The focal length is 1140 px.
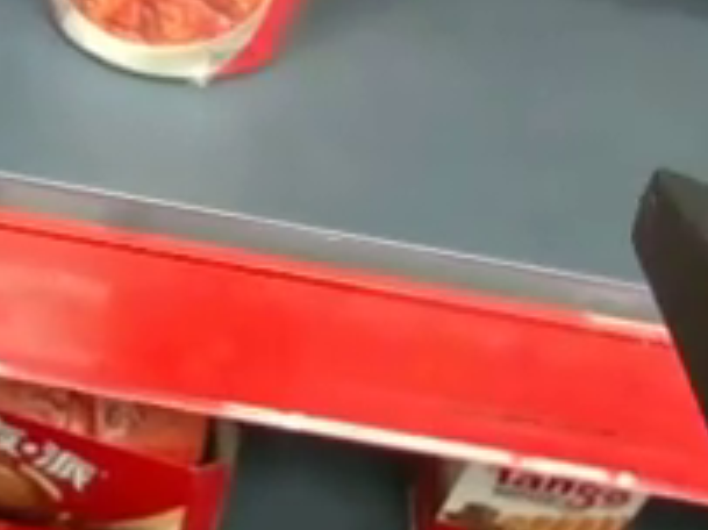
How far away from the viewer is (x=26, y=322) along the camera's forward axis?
27.6 cm

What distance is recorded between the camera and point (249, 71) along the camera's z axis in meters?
0.31

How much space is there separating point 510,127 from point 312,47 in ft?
0.19

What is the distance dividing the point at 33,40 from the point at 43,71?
0.043 ft

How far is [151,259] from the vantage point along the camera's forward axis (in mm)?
270

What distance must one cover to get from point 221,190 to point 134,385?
55mm

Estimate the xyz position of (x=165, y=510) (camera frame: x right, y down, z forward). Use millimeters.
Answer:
(-103, 135, 619)

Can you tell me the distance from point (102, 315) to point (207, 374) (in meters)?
0.03

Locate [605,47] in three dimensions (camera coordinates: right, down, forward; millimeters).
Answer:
(73, -65, 359)

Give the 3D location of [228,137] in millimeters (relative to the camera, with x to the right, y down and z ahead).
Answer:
(-32, -32, 291)

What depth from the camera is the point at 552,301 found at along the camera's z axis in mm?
286

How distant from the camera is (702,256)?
11.7 cm

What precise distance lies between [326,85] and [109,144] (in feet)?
0.22

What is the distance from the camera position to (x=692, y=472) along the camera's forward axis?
30.7 centimetres

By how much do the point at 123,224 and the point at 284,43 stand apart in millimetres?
84

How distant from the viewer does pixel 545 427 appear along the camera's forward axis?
29.8cm

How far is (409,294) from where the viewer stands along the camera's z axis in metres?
0.28

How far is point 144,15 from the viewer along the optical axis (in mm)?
282
